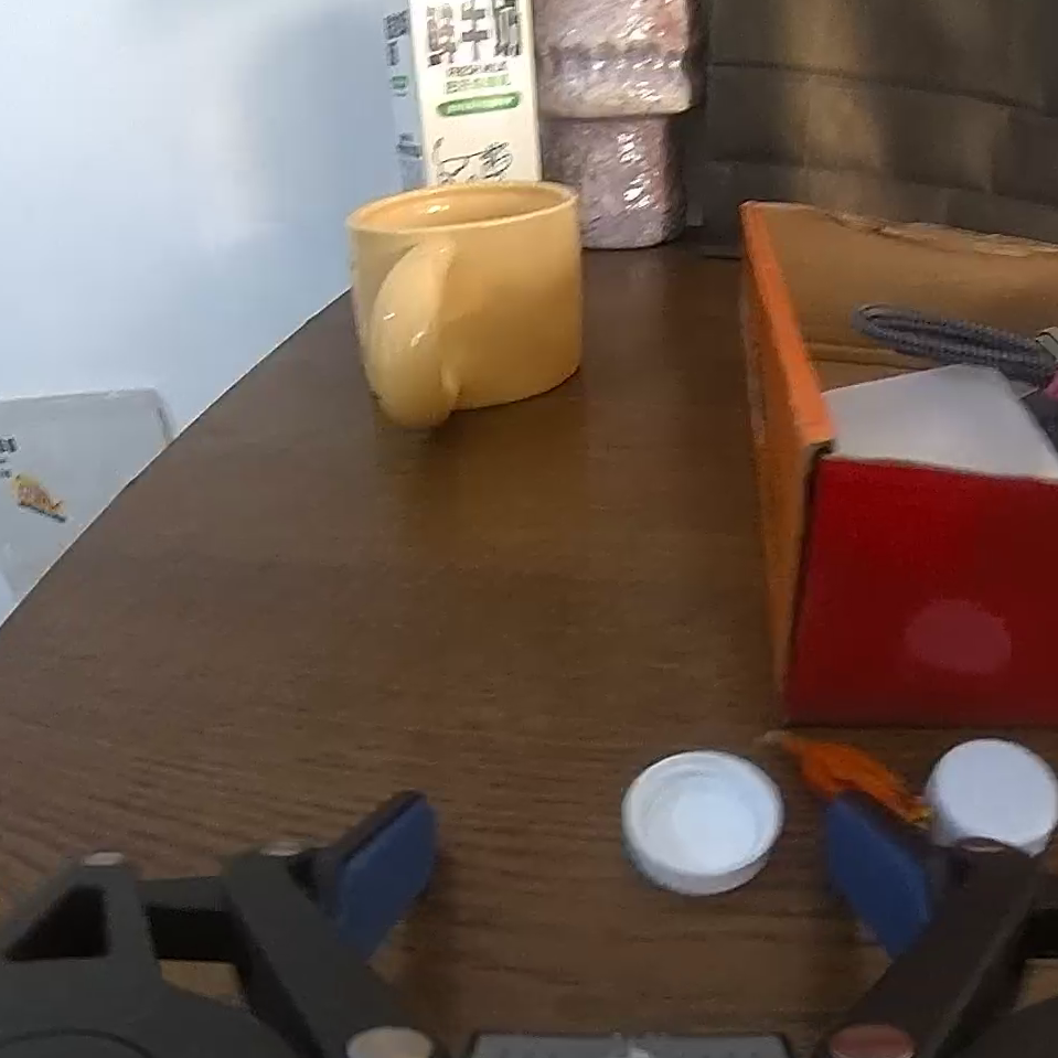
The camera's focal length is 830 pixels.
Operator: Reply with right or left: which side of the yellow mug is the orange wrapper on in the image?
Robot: Right
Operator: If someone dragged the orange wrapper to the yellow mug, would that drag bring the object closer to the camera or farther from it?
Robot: Farther
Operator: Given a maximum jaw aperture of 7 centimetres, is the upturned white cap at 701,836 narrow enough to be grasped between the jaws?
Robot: Yes
